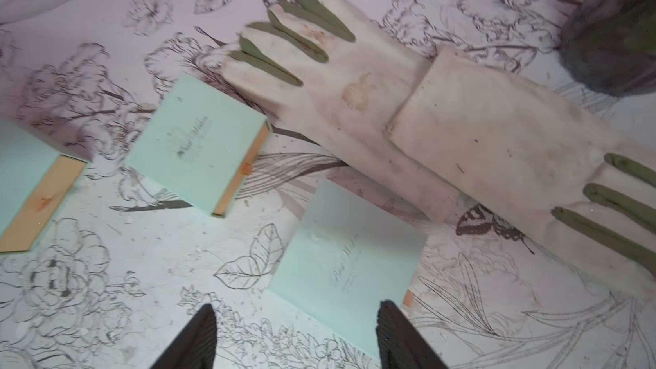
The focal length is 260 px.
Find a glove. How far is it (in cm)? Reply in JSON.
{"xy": [318, 65], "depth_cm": 26.3}
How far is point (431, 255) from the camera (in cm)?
23.2
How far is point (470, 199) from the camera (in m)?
0.242
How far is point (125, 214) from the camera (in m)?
0.249
